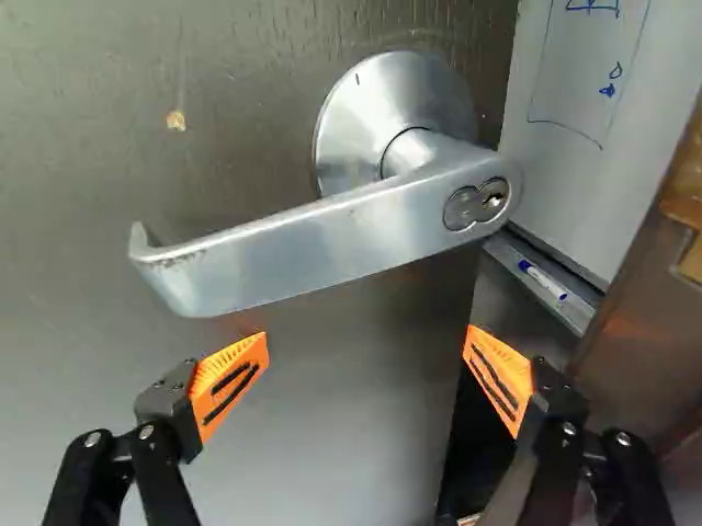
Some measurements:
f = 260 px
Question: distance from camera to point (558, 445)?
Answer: 9.7 centimetres.

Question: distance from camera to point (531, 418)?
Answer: 11.3 centimetres.

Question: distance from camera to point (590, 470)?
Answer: 10.3 centimetres.

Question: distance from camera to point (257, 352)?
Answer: 16.7 centimetres.

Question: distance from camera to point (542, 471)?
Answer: 8.9 centimetres.

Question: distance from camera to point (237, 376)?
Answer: 14.8 centimetres.

